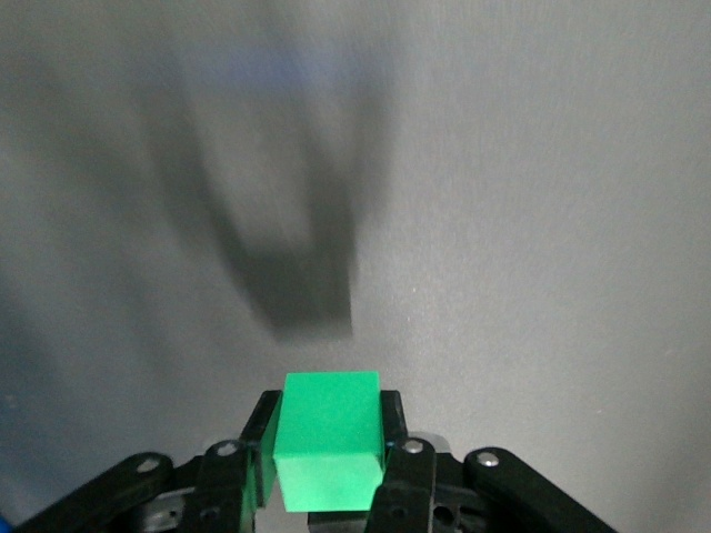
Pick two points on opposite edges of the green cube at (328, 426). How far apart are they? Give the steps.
True size: about 4.5 cm
Edges: (328, 373), (328, 510)
Size in pixels = 510 - 373 = 137 px
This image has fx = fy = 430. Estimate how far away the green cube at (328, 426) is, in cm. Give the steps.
Distance = focal length * true size / size in pixels = 430 * 4.5 / 137 = 14.1 cm
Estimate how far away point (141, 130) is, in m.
0.146
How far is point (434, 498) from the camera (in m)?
0.102
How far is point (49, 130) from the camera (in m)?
0.145
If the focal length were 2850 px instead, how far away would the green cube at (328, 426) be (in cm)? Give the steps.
Distance = focal length * true size / size in pixels = 2850 * 4.5 / 137 = 93.6 cm
